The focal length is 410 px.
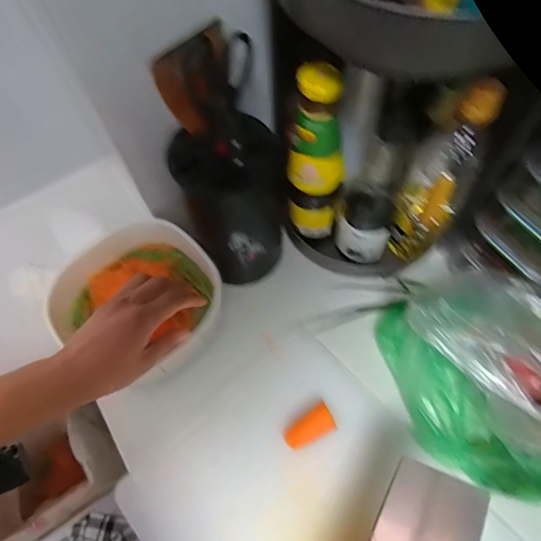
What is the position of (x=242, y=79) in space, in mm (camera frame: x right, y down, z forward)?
(-28, -189, 402)

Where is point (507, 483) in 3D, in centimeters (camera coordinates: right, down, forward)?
(27.3, 24.6, 46.8)

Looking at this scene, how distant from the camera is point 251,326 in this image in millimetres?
586

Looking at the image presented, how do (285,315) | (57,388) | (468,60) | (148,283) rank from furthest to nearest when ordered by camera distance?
(285,315) > (148,283) > (57,388) > (468,60)

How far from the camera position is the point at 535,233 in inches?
17.88

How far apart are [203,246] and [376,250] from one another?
240 mm

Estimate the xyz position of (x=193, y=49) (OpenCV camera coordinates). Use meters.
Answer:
(-0.068, -0.195, 0.358)

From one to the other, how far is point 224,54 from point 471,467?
0.519 metres

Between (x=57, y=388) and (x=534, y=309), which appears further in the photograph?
(x=534, y=309)

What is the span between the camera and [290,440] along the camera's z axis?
48.5 cm

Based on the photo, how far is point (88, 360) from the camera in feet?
1.200

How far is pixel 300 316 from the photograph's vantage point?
0.589 meters

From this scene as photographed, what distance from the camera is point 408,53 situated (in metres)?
0.301

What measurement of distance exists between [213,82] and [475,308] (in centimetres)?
39.8

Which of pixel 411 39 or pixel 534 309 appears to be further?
pixel 534 309

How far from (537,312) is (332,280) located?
255mm

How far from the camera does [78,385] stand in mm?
362

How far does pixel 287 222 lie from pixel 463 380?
324 mm

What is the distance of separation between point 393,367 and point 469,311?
0.117m

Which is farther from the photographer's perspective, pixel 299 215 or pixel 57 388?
pixel 299 215

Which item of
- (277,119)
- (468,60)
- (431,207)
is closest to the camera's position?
(468,60)

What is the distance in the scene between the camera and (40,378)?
1.140 ft

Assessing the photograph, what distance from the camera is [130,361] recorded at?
383mm
